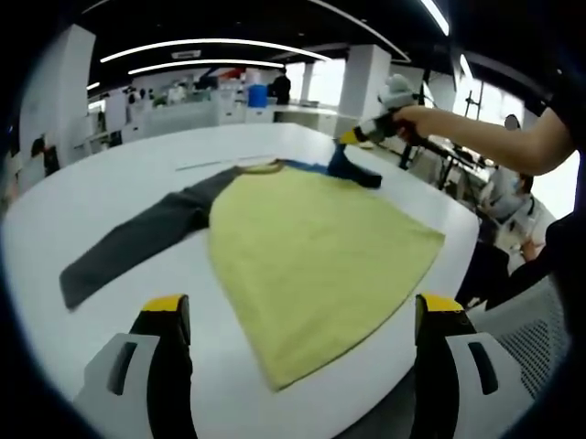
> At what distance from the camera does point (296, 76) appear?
Roughly 502.9 centimeters.
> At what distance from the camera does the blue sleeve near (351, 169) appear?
Roughly 46.2 centimeters.
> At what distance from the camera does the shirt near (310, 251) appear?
Roughly 25.9 centimeters.
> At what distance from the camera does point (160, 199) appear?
Roughly 31.2 centimeters.
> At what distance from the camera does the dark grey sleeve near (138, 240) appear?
Roughly 21.9 centimeters.
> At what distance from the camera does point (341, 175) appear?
Roughly 46.9 centimeters.
